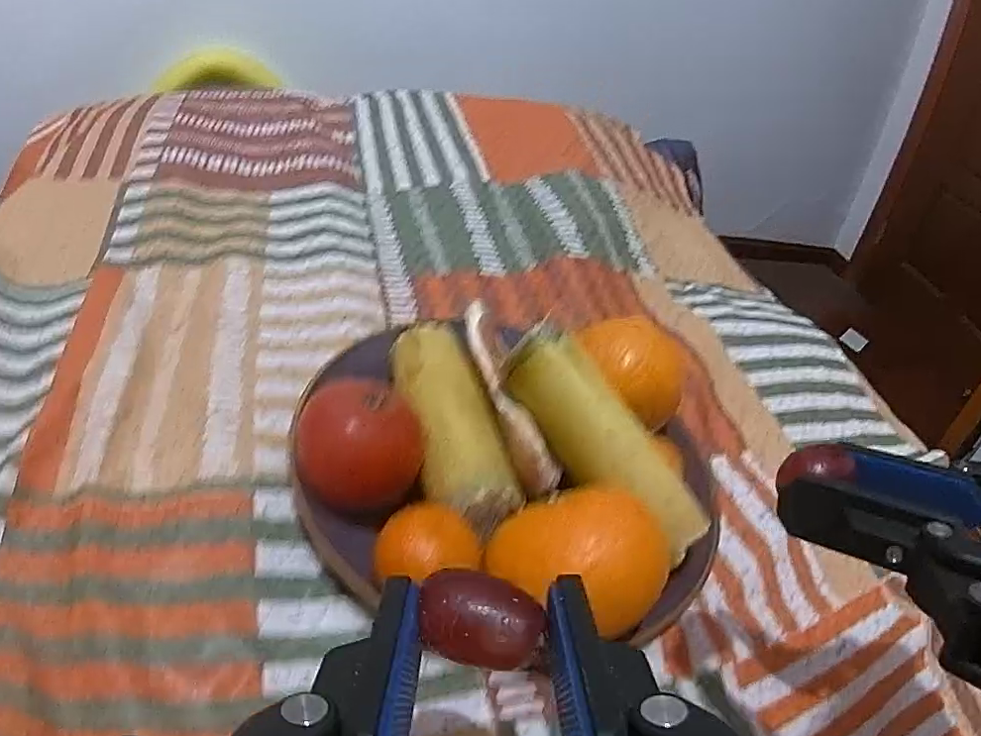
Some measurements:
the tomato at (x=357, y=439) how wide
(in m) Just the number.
0.05
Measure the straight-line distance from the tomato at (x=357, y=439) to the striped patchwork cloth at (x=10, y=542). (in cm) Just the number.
16
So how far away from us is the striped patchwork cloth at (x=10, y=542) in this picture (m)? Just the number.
0.19
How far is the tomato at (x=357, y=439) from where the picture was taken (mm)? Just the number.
213
